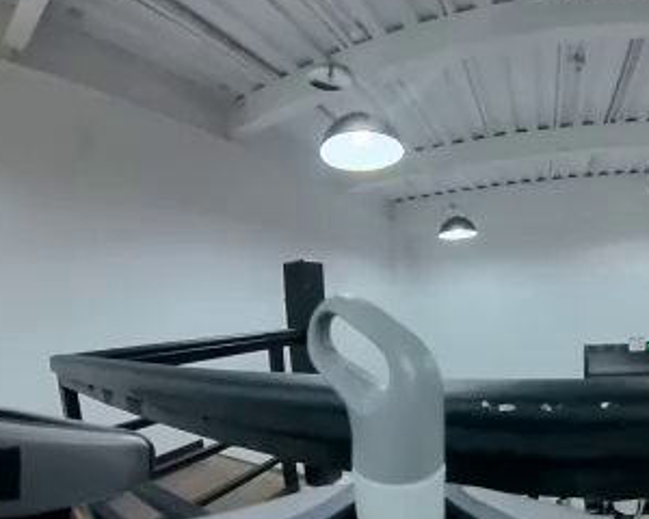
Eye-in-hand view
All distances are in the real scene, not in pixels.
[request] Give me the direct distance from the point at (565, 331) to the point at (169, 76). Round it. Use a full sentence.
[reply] The distance of the point at (565, 331) from the point at (169, 76) is about 19 feet.
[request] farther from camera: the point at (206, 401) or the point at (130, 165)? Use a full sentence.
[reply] In terms of distance to the camera, between the point at (206, 401) and the point at (130, 165) the larger belongs to the point at (130, 165).
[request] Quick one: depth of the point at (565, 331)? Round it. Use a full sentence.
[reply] Judging by eye, the point at (565, 331) is 13 feet from the camera.
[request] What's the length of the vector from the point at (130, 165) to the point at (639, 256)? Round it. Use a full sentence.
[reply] The distance separating the point at (130, 165) and the point at (639, 256) is roughly 20 feet.
